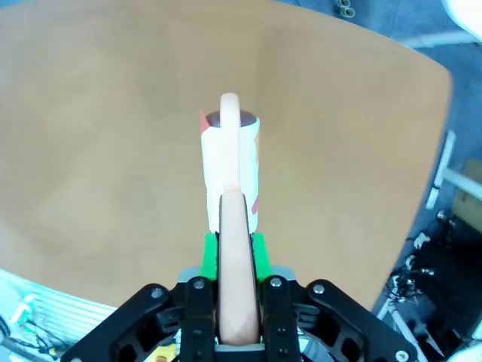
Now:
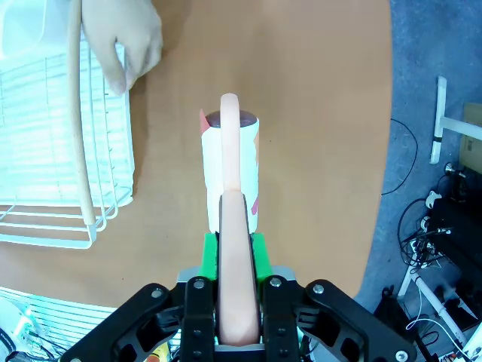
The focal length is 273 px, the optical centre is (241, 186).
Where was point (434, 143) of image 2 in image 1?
[433, 190]
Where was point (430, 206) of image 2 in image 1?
[417, 246]
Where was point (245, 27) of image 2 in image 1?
[340, 85]
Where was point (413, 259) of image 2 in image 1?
[393, 293]
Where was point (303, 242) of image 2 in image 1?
[337, 275]
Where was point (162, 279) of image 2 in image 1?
hidden
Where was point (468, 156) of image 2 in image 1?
[461, 206]
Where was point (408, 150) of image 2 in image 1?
hidden
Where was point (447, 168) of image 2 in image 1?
[439, 214]
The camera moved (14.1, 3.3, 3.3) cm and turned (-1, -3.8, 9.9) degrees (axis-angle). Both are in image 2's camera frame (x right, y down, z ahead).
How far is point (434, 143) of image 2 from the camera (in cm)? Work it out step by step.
Match in image 1: (433, 190)
Lens distortion: too large to triangulate
Depth by eye ≈ 123.8 cm
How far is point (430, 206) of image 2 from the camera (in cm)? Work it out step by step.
Match in image 1: (417, 246)
Lens distortion: too large to triangulate
Depth by eye ≈ 132.9 cm
